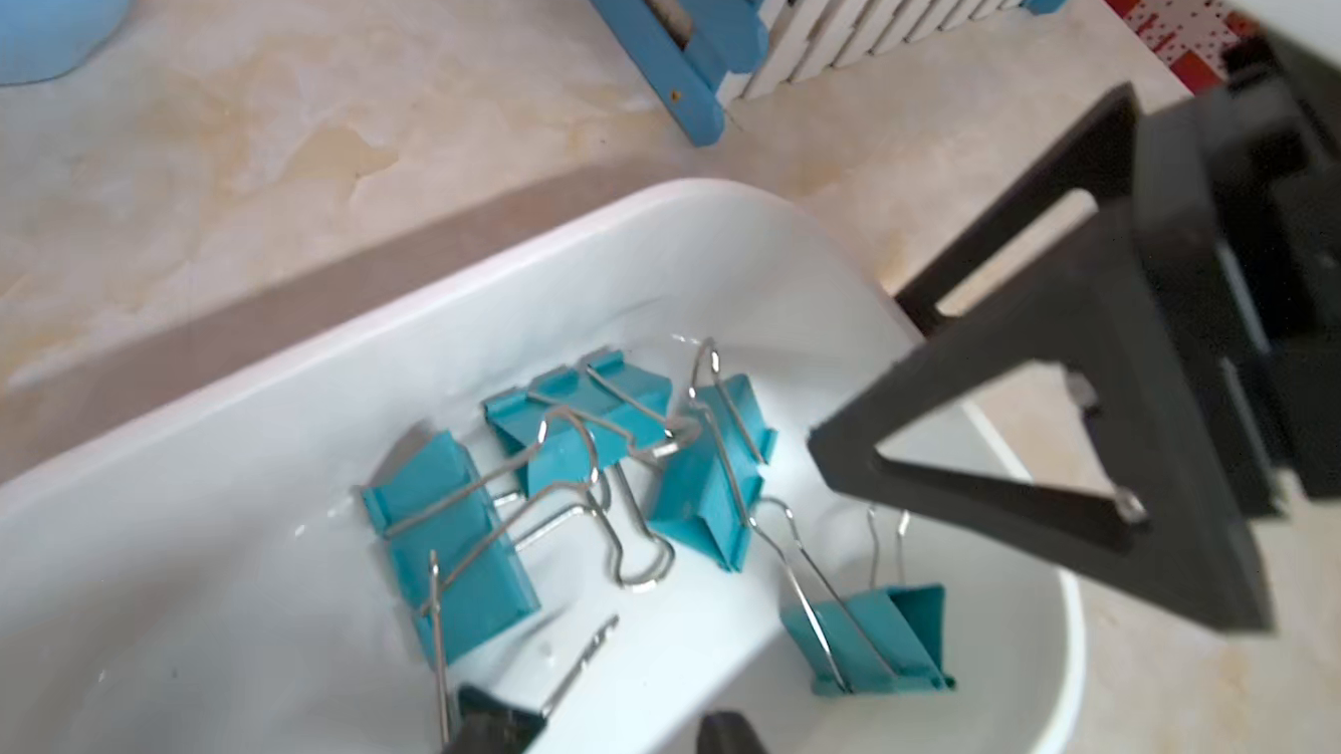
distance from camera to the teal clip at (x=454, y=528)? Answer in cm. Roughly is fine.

18

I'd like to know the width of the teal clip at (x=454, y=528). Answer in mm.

33

